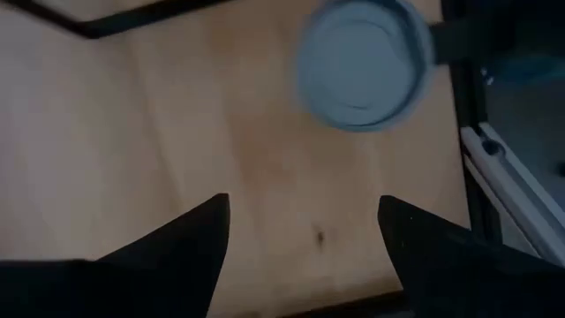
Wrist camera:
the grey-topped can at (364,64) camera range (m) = 0.14
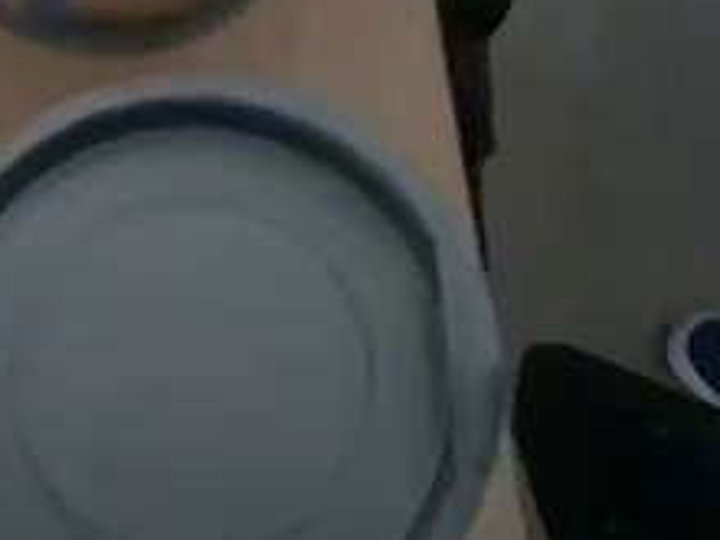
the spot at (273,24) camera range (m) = 0.19
